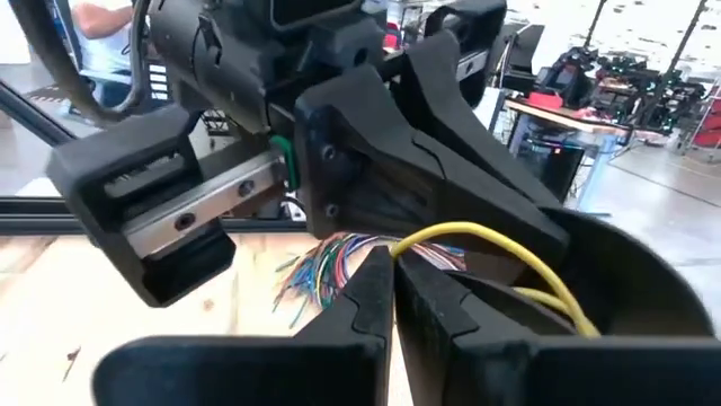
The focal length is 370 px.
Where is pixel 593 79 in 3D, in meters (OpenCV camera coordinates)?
(2.038, -1.046, 3.157)

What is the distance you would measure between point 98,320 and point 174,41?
31.7 cm

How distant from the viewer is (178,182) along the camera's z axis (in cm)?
10.5

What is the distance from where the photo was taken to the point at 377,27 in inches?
4.41

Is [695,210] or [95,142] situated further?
[695,210]

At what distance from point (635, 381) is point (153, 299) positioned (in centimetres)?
11.5

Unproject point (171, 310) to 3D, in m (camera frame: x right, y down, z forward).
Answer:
(-0.189, 0.112, 0.367)

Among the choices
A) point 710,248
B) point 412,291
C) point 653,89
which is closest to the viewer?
point 412,291

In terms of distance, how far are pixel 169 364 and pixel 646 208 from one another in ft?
13.24

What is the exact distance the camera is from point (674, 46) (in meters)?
3.25

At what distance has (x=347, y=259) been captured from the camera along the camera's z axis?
495 mm

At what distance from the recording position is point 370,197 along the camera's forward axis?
115 millimetres

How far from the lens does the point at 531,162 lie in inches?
117.26

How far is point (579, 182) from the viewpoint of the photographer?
2.99 m

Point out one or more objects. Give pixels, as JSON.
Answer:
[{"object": "cord", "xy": [484, 235]}]

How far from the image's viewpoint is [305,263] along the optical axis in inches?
18.01

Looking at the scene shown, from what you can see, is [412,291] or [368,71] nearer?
[412,291]

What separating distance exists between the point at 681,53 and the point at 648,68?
274 mm
